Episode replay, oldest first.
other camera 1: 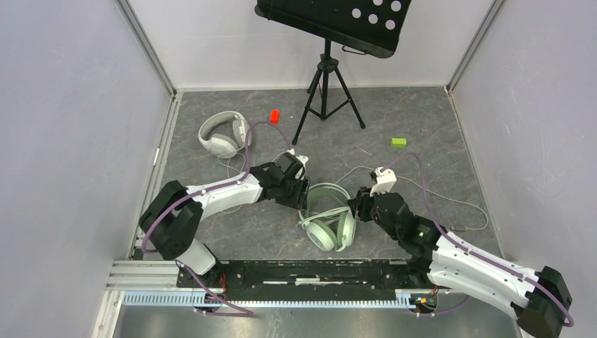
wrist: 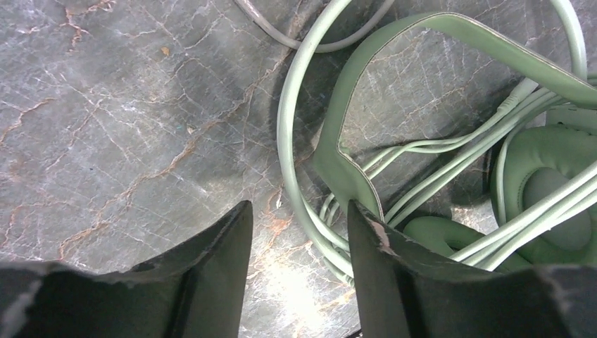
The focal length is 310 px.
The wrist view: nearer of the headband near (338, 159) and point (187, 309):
point (187, 309)
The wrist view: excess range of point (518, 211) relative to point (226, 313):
4 inches
